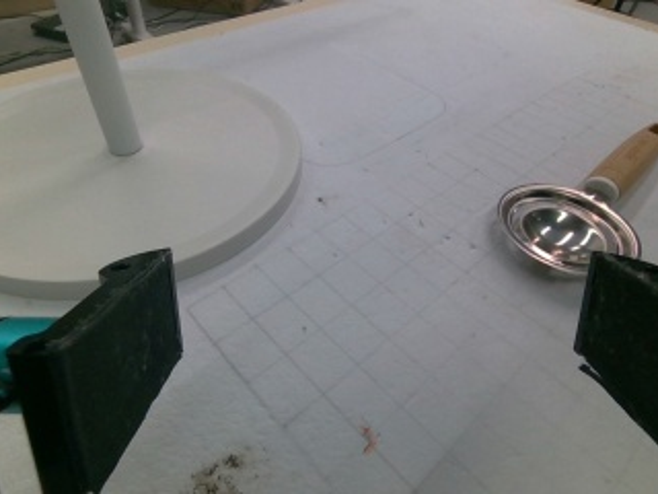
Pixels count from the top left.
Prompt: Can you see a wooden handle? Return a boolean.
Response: True

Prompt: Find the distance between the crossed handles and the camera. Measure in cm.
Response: No crossed handles in view

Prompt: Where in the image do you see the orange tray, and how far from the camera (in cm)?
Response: Orange tray not visible

